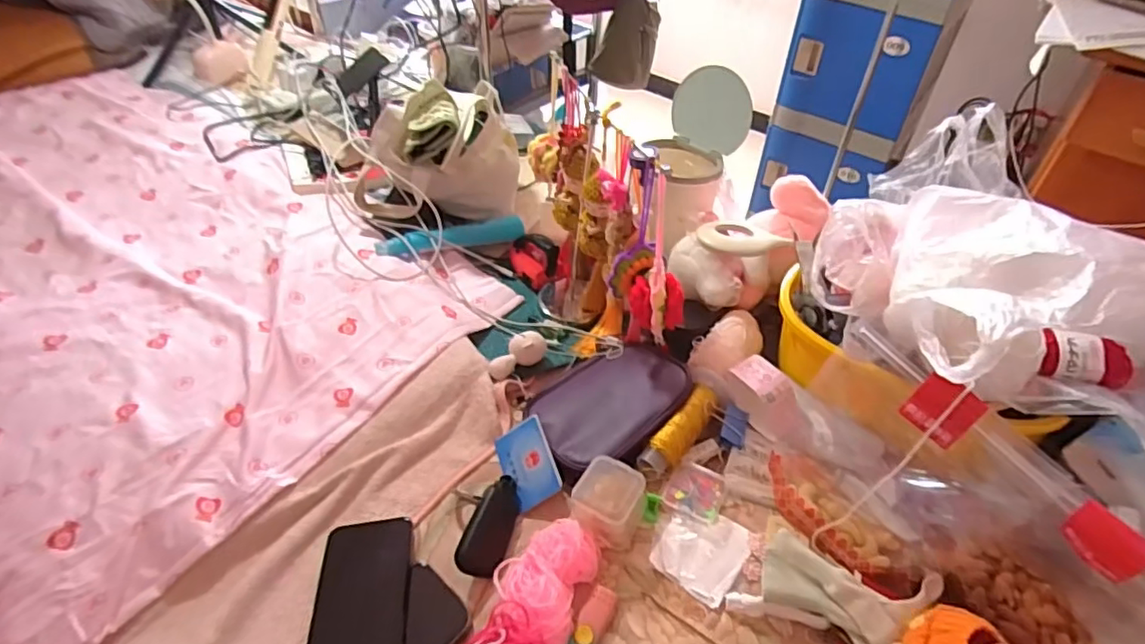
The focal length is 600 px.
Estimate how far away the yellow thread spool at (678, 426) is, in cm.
63.1
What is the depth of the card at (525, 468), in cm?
61.1
